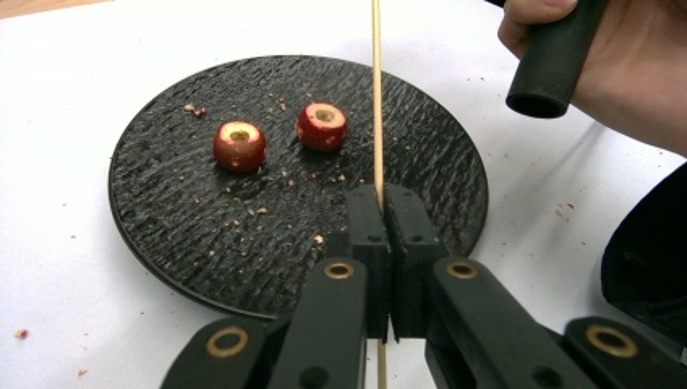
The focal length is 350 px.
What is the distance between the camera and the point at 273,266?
162 mm

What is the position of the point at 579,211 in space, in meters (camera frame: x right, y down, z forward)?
(0.155, 0.011, 0.229)

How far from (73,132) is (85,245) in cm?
9.3

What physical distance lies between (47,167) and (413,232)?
0.737 ft

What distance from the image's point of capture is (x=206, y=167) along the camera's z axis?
0.200 metres

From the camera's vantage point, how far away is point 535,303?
0.181 metres

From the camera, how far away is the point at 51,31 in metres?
0.294

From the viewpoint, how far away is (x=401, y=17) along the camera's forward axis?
401 millimetres

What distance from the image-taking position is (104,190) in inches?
7.72

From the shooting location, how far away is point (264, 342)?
0.058m

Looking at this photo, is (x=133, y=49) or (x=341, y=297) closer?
(x=341, y=297)

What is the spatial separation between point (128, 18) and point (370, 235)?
36.3cm

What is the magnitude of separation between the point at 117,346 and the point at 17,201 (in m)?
0.106

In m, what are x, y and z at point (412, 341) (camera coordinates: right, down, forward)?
(0.031, 0.067, 0.161)

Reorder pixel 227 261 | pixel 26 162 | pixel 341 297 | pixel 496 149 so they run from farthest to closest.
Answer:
pixel 496 149, pixel 26 162, pixel 227 261, pixel 341 297

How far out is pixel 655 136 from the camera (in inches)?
5.20
